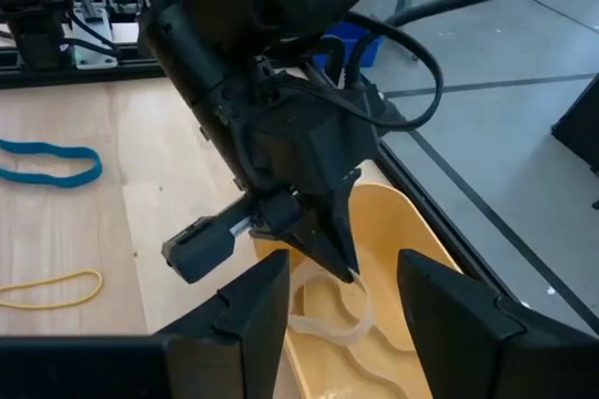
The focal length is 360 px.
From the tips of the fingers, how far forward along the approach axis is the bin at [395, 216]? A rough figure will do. 21 centimeters.
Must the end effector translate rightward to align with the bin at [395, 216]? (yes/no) Yes.
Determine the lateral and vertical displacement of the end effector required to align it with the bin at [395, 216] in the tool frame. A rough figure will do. Right: 7 centimeters and down: 7 centimeters.
